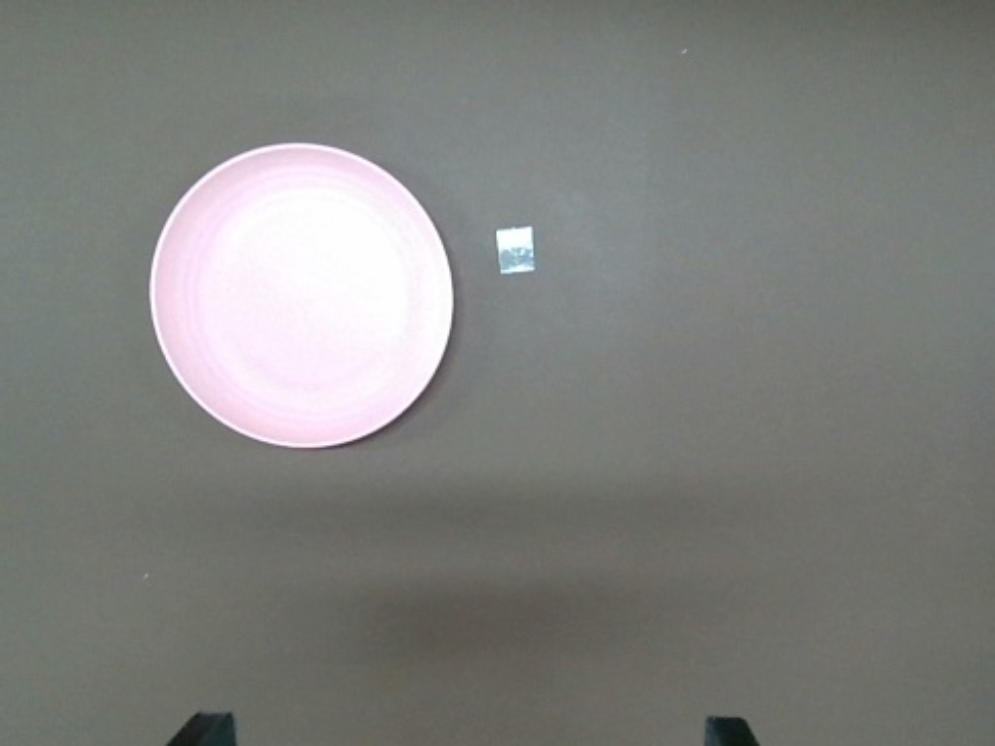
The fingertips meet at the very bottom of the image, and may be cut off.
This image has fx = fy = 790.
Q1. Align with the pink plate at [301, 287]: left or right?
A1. Left.

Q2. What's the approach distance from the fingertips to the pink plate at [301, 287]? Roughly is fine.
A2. 385 mm.

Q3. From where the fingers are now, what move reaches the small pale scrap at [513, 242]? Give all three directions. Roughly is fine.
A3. 3 mm right, 160 mm up and 394 mm forward.

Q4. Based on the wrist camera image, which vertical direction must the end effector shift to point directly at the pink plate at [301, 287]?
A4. Up.

